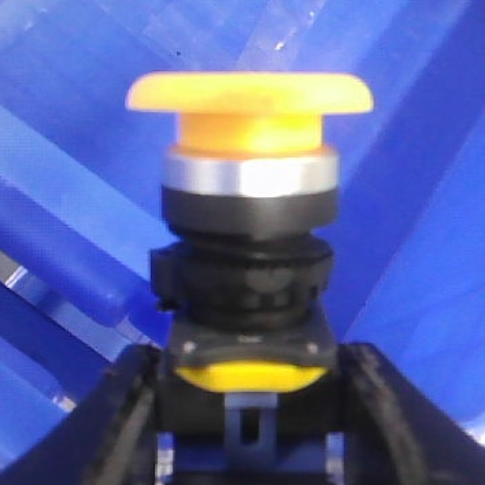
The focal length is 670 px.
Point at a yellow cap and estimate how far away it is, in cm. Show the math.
Pixel: (236, 115)
Edges: (249, 73), (249, 156)
Size in pixels = 156 − 73 = 83 px
Physical size ≈ 1.2 cm
Distance = focal length × physical size / size in pixels = 670 × 1.2 / 83 = 9.7 cm
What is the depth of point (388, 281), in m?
0.361
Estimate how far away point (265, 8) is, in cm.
41.3
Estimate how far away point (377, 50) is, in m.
0.427
